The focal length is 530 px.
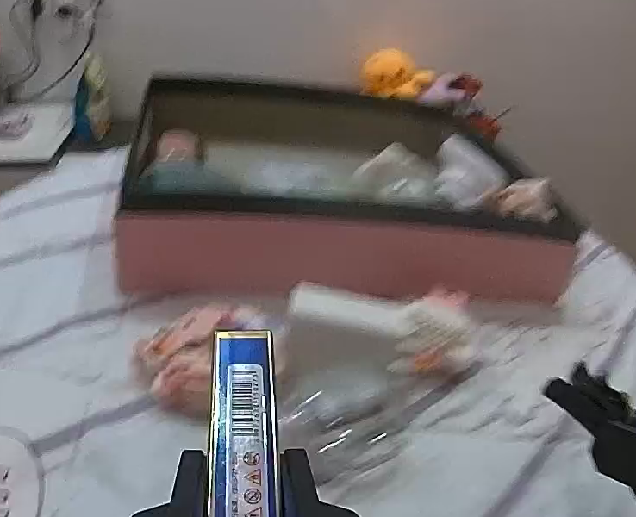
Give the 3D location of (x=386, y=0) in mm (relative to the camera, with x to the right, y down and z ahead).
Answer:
(208, -712, 1338)

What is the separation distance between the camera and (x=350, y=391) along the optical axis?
0.21 metres

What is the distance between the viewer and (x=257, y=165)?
0.42 m

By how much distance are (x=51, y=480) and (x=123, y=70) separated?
136.9 centimetres

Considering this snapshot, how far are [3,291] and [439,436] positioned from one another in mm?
222

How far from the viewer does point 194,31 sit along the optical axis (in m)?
1.30

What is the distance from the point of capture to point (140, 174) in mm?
264

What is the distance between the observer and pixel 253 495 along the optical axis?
0.09m

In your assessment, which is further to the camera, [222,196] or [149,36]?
[149,36]

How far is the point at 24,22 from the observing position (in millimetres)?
1169

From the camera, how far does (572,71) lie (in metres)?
1.52

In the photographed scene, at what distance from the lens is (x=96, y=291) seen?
0.25 meters

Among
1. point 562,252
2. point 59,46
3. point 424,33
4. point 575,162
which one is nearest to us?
point 562,252

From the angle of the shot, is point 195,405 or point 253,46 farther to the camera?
point 253,46

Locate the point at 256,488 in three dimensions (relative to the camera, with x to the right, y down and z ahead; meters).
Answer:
(-0.011, 0.044, 0.095)

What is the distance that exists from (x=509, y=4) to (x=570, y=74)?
320 mm

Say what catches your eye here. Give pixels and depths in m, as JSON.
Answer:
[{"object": "slim blue-and-gold barcoded box", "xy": [243, 452], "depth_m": 0.101}]

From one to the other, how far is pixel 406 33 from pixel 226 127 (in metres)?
1.14
